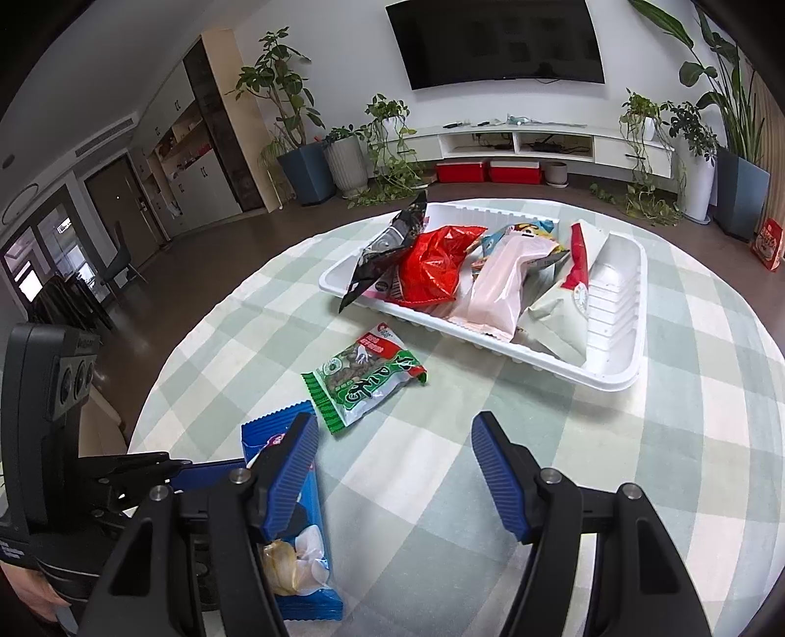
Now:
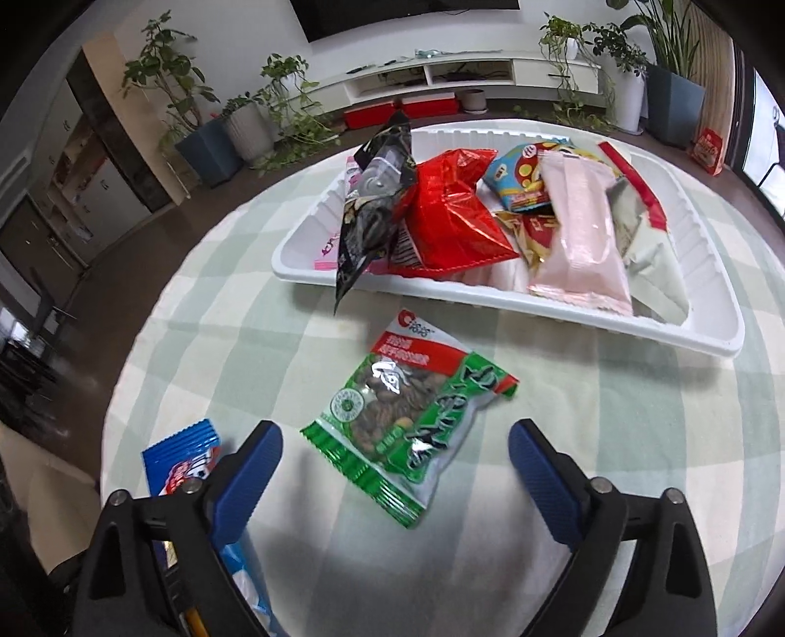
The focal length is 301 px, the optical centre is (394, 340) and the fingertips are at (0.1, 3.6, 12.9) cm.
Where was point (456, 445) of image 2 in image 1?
[379, 399]
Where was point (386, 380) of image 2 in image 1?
[357, 358]
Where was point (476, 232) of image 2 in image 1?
[432, 282]
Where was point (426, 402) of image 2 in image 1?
[370, 370]
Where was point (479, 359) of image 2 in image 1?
[407, 353]
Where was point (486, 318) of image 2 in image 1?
[432, 338]
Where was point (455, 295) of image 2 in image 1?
[404, 315]
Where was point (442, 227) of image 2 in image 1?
[416, 276]
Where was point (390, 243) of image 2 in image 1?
[390, 282]
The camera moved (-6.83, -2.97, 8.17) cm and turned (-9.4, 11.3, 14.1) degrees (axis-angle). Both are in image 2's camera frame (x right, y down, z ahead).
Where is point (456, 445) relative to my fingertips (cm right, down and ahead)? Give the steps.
Match in image 1: (379, 399)
Lens distortion: small
Without the rotation = (379, 399) rotated by (9.4, -11.3, -14.1) degrees = (329, 359)
Shift in x = 329 - 456 = -127 px
Pixels from centre = 329 - 394 = -65 px
Depth = (focal length · move right - pixels from centre · move ahead) / shift = (301 · (-6.83) - (-65) · 8.17) / (-127) = (-2055.83 - (-531.05)) / (-127) = -1524.78 / (-127) = 12.0 cm
Right of the camera ≈ 2.6 cm
Down from the camera ≈ 4.4 cm
Offset = (right, down, depth) - fingertips = (2.6, 4.4, 12.0) - (0.1, 3.6, 12.9) = (2.5, 0.8, -0.9) cm
Is that point where the fingertips would close? maybe
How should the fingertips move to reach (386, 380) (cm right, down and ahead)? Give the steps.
Match in image 1: (357, 358)
Lens distortion: small
Without the rotation = (357, 358) rotated by (9.4, -11.3, -14.1) degrees = (294, 325)
Shift in x = 294 - 386 = -92 px
Pixels from centre = 294 - 394 = -100 px
Depth = (focal length · move right - pixels from centre · move ahead) / shift = (301 · (-6.83) - (-100) · 8.17) / (-92) = (-2055.83 - (-817)) / (-92) = -1238.83 / (-92) = 13.5 cm
Right of the camera = (x - centre x) · depth / focal length = (386 - 394) · 13.5 / 301 = -0.4 cm
Down from the camera = (y - centre y) · depth / focal length = (380 - 340) · 13.5 / 301 = 1.8 cm
Offset = (right, down, depth) - fingertips = (-0.4, 1.8, 13.5) - (0.1, 3.6, 12.9) = (-0.5, -1.8, 0.6) cm
Is that point where the fingertips would close? maybe
